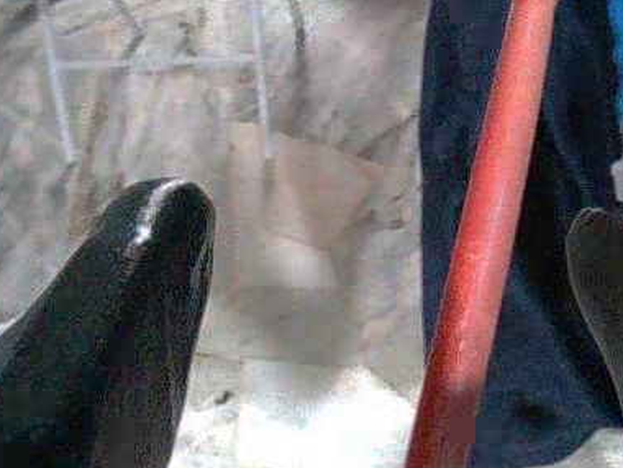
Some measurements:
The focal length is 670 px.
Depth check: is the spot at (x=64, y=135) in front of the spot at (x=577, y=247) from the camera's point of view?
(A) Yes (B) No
(B) No
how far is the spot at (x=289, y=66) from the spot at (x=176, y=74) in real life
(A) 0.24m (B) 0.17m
(A) 0.24m
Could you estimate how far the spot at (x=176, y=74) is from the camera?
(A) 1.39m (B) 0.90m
(A) 1.39m
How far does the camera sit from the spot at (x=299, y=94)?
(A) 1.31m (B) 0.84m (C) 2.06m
(A) 1.31m
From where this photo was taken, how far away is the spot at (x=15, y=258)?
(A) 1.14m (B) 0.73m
(A) 1.14m
